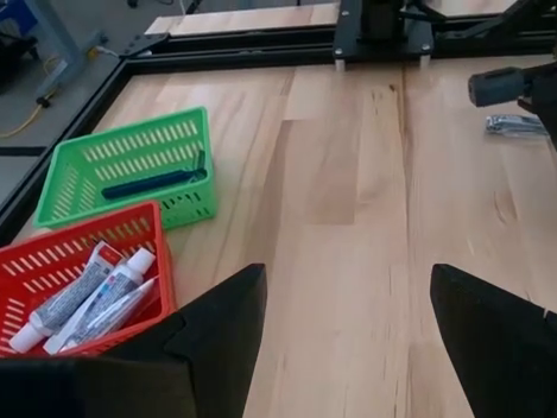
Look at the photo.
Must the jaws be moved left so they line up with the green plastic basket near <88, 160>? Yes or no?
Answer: yes
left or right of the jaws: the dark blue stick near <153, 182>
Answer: left
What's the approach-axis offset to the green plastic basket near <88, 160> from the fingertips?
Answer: 29 cm
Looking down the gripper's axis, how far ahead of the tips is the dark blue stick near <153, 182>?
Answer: 29 cm
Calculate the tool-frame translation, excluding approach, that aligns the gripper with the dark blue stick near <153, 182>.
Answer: left by 18 cm, down by 5 cm
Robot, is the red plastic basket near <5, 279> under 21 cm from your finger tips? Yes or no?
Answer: no
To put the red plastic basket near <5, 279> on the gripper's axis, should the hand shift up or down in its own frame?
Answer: down
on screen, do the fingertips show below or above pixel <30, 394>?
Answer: above
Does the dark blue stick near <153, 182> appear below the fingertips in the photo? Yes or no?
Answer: no
